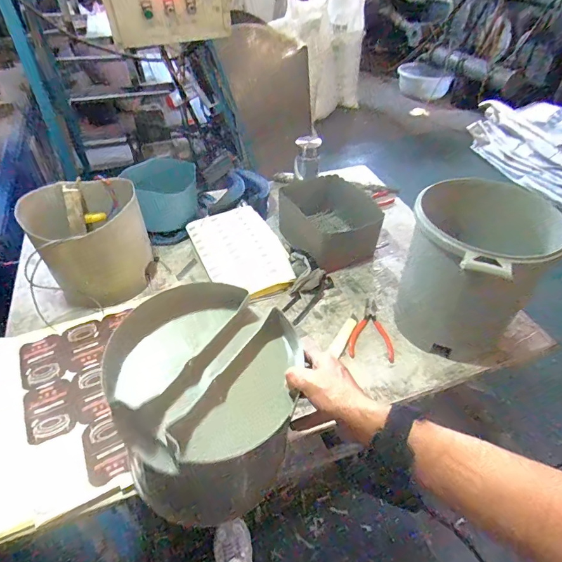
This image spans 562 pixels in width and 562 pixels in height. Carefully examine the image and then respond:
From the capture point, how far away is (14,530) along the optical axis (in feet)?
1.708

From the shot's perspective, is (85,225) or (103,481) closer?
(103,481)

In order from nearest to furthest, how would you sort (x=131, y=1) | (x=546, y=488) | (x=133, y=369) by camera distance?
(x=546, y=488) < (x=133, y=369) < (x=131, y=1)

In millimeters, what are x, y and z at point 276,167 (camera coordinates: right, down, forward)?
(-26, -634, 2182)

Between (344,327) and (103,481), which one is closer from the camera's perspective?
(103,481)

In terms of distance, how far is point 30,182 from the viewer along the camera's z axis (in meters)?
1.668

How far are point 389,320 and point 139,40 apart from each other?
1.321 m

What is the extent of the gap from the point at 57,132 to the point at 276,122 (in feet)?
3.392

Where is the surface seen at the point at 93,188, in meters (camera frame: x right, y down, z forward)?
(-0.428, -0.211, 0.892)

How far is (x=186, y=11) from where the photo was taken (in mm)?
1354

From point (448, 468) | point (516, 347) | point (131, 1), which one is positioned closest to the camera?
point (448, 468)

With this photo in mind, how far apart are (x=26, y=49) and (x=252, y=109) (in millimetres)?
973

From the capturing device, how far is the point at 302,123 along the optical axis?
203.4 centimetres

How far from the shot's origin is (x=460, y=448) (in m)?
0.309

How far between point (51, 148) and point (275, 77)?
3.627 ft

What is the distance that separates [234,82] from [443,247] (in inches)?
64.71

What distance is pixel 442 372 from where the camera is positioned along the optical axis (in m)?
0.729

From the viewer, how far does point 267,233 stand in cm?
99.8

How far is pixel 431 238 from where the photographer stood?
61.2cm

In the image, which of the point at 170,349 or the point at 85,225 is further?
the point at 85,225

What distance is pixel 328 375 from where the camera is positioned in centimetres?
38.4

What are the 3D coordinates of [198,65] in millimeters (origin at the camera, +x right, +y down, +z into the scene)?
(-397, -1035, 1874)

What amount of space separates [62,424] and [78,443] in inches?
1.95
